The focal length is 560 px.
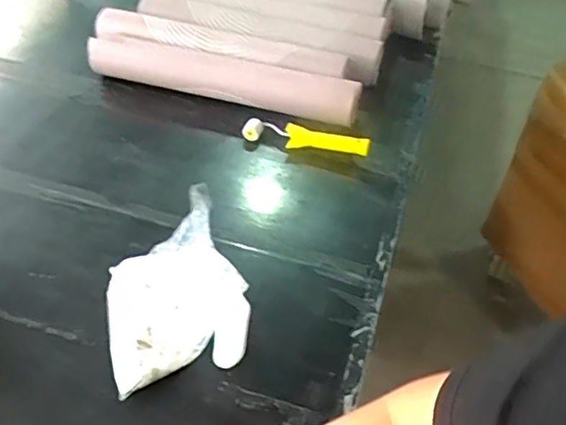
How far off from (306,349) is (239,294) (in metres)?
0.124

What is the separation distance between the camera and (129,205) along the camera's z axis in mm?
820

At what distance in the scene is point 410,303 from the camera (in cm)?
209.7

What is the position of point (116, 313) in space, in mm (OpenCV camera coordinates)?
(-190, 115, 643)

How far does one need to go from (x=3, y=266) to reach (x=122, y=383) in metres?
0.265

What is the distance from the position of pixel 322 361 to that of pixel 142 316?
206 millimetres

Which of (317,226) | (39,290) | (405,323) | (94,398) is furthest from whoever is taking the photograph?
(405,323)

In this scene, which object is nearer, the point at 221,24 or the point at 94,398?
the point at 94,398

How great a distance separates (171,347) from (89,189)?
34.8 centimetres

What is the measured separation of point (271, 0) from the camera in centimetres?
131.8

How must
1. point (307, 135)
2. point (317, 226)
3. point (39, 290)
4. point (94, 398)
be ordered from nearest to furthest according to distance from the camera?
point (94, 398)
point (39, 290)
point (317, 226)
point (307, 135)

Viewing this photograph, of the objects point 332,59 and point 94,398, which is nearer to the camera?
point 94,398

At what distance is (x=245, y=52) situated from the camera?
107.3 cm

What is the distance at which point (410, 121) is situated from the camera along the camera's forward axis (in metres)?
1.043

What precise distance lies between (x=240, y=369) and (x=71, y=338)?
19.3 cm

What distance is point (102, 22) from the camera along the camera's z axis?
1.164 metres

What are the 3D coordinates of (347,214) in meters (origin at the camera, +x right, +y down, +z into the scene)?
(0.095, 0.003, 0.835)

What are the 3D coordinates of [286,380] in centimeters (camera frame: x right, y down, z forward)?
(0.4, 18.2, 60.9)

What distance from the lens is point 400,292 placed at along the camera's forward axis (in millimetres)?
2089

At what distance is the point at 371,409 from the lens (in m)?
0.358

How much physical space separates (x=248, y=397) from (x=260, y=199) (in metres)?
0.377

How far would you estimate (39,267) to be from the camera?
2.358 ft
